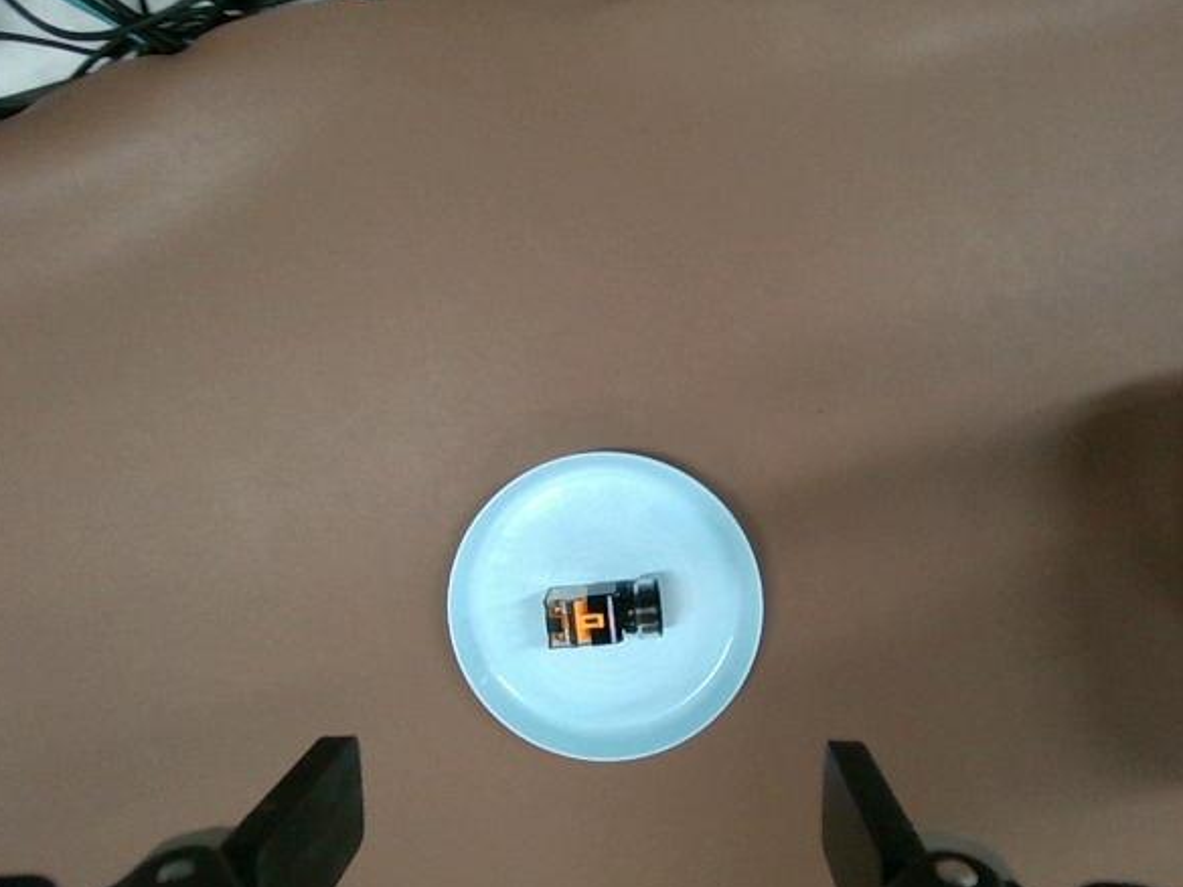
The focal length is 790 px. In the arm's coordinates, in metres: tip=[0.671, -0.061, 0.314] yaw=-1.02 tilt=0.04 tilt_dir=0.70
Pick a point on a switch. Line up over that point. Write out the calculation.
Switch: pixel (602, 614)
Where the gripper would land: (629, 564)
Gap right in the image ≈ -0.015 m
Gap up in the image ≈ -0.024 m
Image right, in the arm's axes = (cos(yaw), sin(yaw)) = (cos(-1.02), sin(-1.02)) = (0.523, -0.852)
Image up, in the arm's axes = (-sin(yaw), cos(yaw)) = (0.852, 0.523)
Move = gap right × image right + gap up × image up = -0.015 × (0.523, -0.852) + (-0.024) × (0.852, 0.523) = (-0.028, 0.000) m
New position = tip + move = (0.671, -0.061) + (-0.028, 0.000) = (0.643, -0.061) m
Distance to move = √((-0.028)² + 0.000²) = 0.028 m
Lined up to begin with (within 0.02 m)? 0.028 ≥ 0.02, so no
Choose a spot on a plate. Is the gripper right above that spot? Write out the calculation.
Plate: pixel (594, 509)
Where the gripper would land: (629, 564)
Gap right in the image ≈ -0.020 m
Gap up in the image ≈ 0.034 m
Image right, in the arm's axes = (cos(yaw), sin(yaw)) = (cos(-1.02), sin(-1.02)) = (0.523, -0.852)
Image up, in the arm's axes = (-sin(yaw), cos(yaw)) = (0.852, 0.523)
Move = gap right × image right + gap up × image up = -0.020 × (0.523, -0.852) + 0.034 × (0.852, 0.523) = (0.019, 0.035) m
New position = tip + move = (0.671, -0.061) + (0.019, 0.035) = (0.690, -0.026) m
Distance to move = √(0.019² + 0.035²) = 0.040 m
Lined up (within 0.02 m)? 0.040 ≥ 0.02, so no
